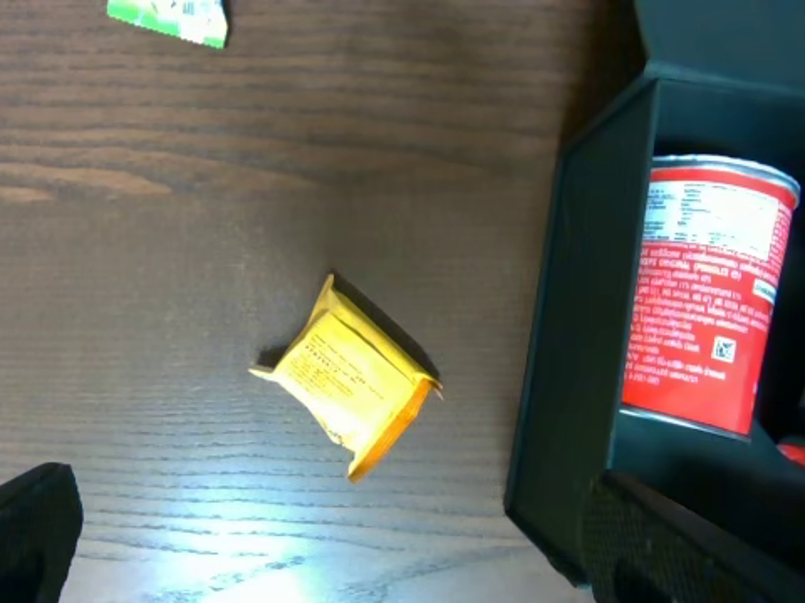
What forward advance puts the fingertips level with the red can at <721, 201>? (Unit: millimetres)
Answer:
127
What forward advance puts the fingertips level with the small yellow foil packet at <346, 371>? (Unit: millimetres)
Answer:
132
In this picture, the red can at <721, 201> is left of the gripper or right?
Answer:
right
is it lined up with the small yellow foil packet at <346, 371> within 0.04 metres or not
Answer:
No.
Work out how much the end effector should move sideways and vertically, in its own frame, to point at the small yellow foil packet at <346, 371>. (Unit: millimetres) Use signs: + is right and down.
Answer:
9, 61
